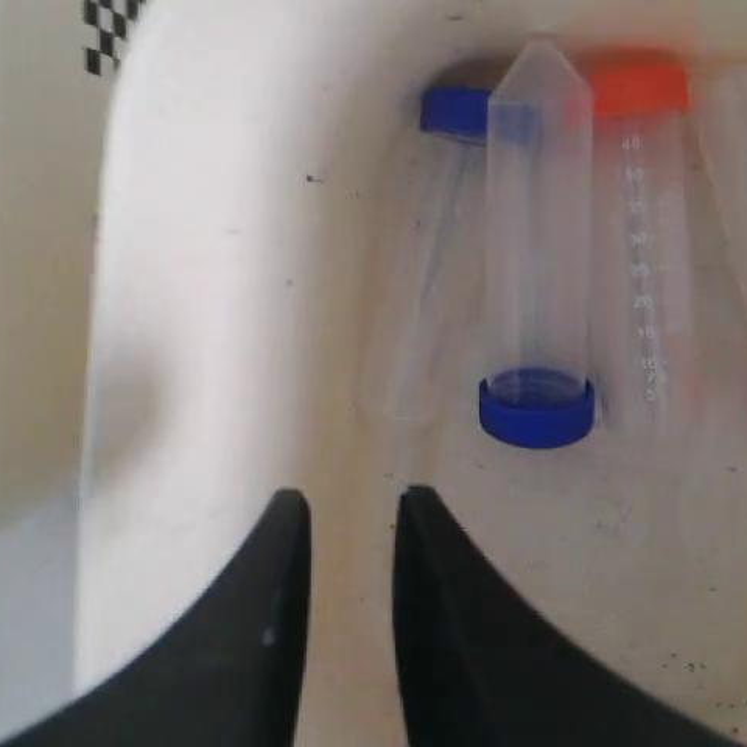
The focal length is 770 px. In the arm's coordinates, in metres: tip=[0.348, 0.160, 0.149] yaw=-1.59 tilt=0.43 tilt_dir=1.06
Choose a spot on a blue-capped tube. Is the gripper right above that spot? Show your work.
Blue-capped tube: pixel (537, 298)
Where the gripper would land: (497, 393)
Error right in the image ≈ 0.007 m
Error up in the image ≈ 0.027 m
Image right, in the arm's axes = (cos(yaw), sin(yaw)) = (cos(-1.59), sin(-1.59)) = (-0.019, -1.000)
Image up, in the arm's axes = (-sin(yaw), cos(yaw)) = (1.000, -0.019)
Move = error right × image right + error up × image up = 0.007 × (-0.019, -1.000) + 0.027 × (1.000, -0.019) = (0.027, -0.008) m
Goal = tip + move = (0.348, 0.160) + (0.027, -0.008) = (0.375, 0.152) m
Distance to move = √(0.027² + (-0.008)²) = 0.028 m
Lined up (within 0.02 m)? 0.028 ≥ 0.02, so no
